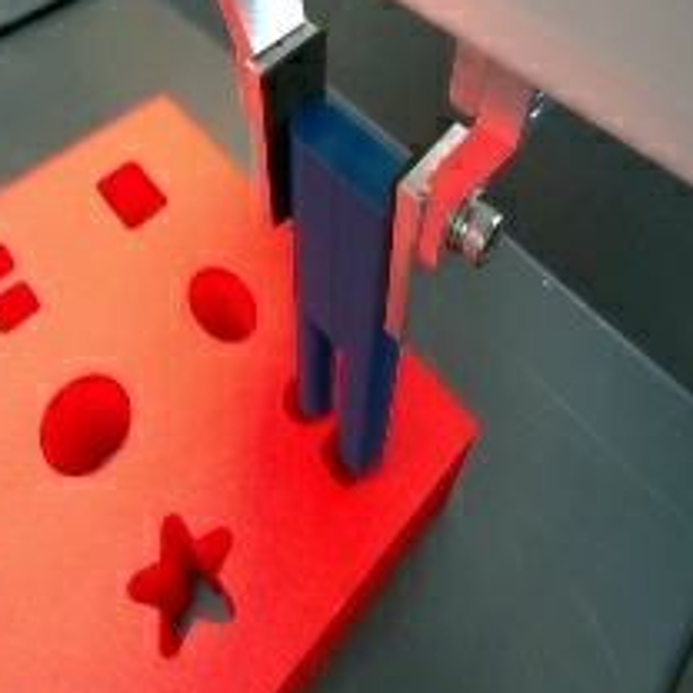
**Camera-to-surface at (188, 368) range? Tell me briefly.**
21.8 centimeters, roughly.

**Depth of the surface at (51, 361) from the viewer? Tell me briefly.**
Around 21.4 centimeters.

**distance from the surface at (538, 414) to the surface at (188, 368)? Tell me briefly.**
Roughly 18.1 centimeters.

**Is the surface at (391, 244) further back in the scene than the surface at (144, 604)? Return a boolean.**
false

